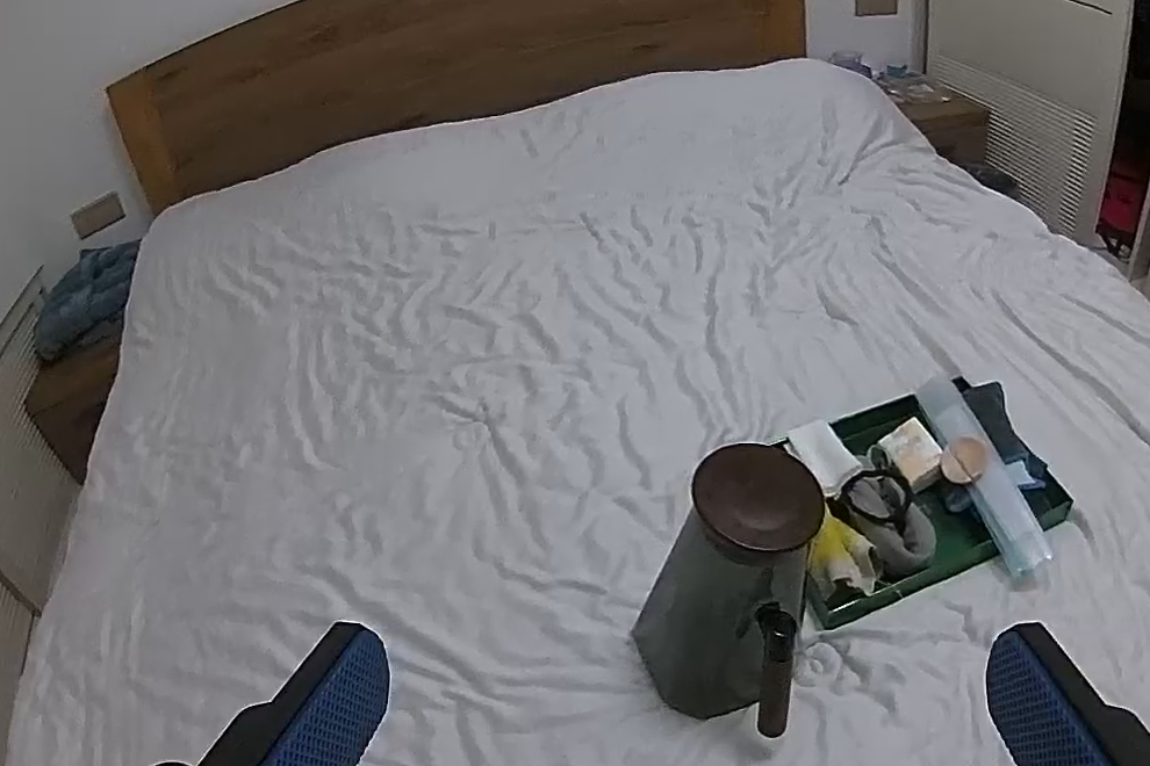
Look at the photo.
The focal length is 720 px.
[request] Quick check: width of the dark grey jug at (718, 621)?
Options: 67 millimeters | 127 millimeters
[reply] 127 millimeters
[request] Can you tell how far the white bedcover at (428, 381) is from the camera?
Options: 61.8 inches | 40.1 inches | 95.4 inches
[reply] 40.1 inches
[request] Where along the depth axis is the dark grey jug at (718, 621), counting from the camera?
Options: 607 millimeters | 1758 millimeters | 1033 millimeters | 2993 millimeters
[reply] 607 millimeters
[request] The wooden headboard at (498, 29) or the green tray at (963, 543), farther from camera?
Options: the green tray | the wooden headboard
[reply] the wooden headboard
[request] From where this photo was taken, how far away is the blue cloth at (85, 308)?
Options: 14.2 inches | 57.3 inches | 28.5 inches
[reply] 57.3 inches
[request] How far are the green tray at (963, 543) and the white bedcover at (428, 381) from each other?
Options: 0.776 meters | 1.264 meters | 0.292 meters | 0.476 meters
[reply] 0.776 meters
